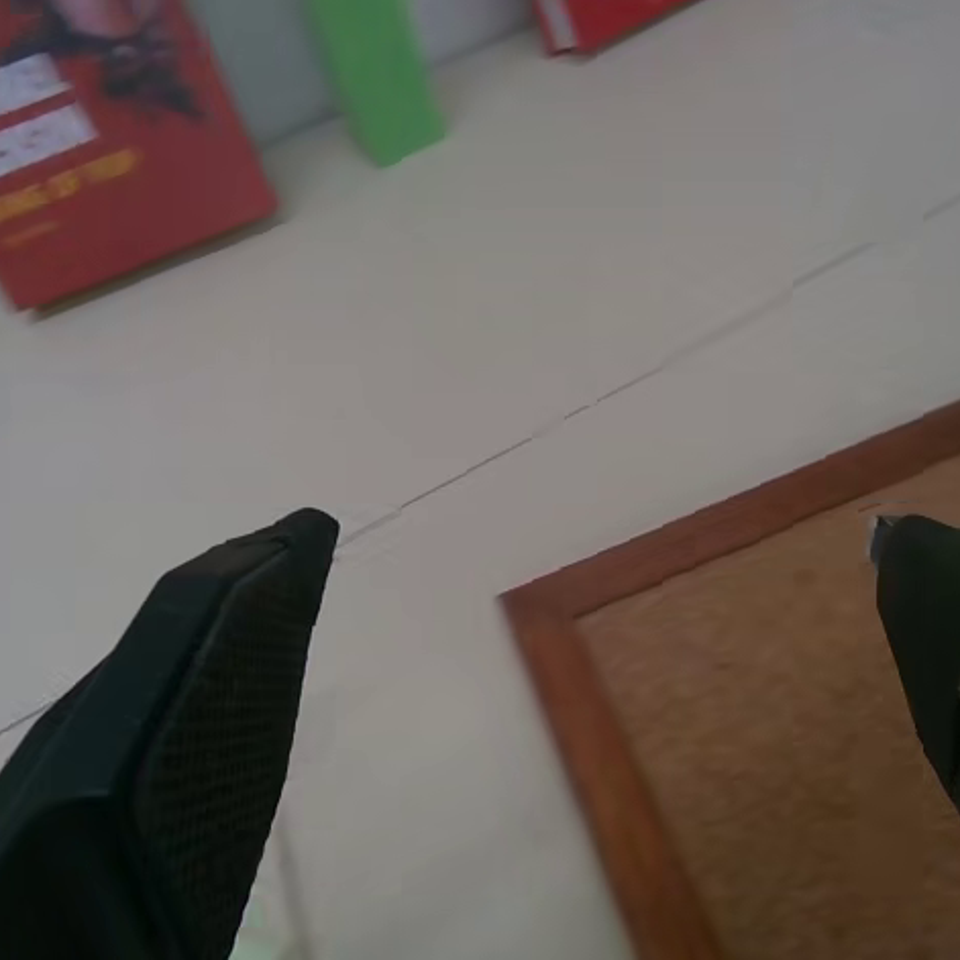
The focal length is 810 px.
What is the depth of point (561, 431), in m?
0.302
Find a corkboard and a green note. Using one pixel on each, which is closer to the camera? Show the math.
Corkboard: at (769, 816), depth ≈ 18.5 cm
Green note: at (357, 17), depth ≈ 45.0 cm
Comparison: 18.5 < 45.0
Answer: corkboard
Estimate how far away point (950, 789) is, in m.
0.083
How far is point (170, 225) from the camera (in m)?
0.476
